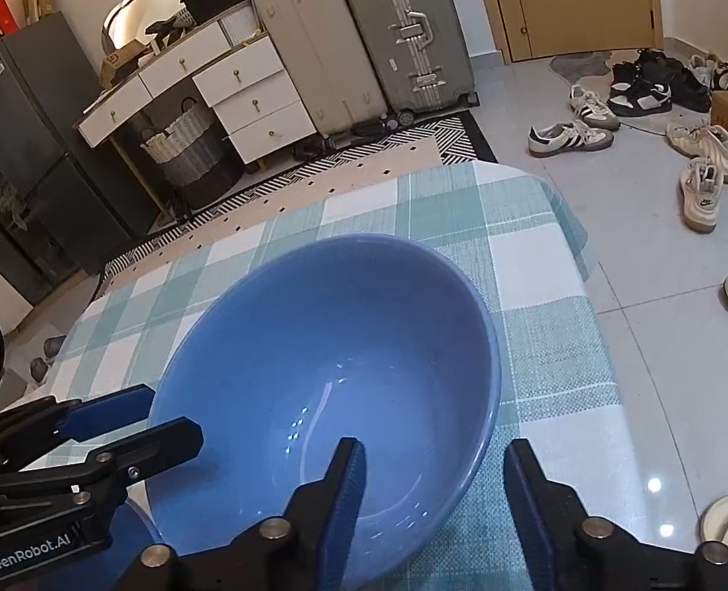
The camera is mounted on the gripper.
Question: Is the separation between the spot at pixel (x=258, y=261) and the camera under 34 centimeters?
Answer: no

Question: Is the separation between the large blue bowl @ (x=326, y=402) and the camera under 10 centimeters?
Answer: no

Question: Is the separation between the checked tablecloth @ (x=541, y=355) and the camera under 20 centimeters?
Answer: no

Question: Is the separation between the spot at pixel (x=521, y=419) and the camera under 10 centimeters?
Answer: no

